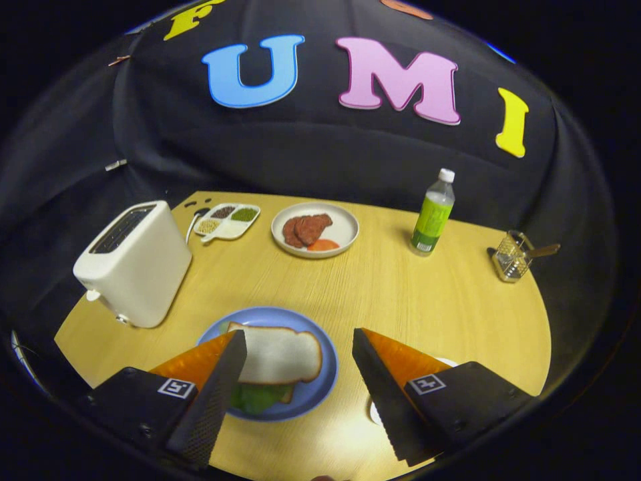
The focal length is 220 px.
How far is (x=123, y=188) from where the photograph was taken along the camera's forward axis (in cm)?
62.6

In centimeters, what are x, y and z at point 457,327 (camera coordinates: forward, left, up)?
(29.9, -24.3, -16.7)

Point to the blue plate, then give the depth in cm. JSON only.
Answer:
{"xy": [328, 374], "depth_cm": 23.2}

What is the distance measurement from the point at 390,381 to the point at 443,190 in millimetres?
399

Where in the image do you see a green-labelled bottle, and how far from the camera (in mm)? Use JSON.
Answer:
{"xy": [433, 214], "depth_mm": 390}

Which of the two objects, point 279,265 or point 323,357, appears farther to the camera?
point 279,265

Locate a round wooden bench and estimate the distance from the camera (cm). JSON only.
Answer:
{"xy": [402, 300], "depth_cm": 35.8}

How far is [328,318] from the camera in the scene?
33.1 centimetres

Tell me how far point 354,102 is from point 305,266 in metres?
0.510

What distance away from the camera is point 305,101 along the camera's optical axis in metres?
0.495

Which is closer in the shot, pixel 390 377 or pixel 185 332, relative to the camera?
pixel 390 377

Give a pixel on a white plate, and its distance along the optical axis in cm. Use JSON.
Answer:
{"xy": [345, 230], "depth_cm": 53.2}

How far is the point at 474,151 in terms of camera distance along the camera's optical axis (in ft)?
1.624

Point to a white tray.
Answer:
(447,363)

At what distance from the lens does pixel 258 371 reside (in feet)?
0.742

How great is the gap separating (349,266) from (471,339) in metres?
0.295

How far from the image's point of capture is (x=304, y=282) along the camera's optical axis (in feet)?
1.309

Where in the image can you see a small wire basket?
(512, 257)

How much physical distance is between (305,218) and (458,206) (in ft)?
1.722

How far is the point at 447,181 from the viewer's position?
13.77 inches

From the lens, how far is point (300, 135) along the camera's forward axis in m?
0.576

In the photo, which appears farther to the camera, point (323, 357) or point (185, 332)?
point (185, 332)

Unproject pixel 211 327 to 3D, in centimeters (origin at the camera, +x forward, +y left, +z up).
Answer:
(25.8, 15.2, -14.0)
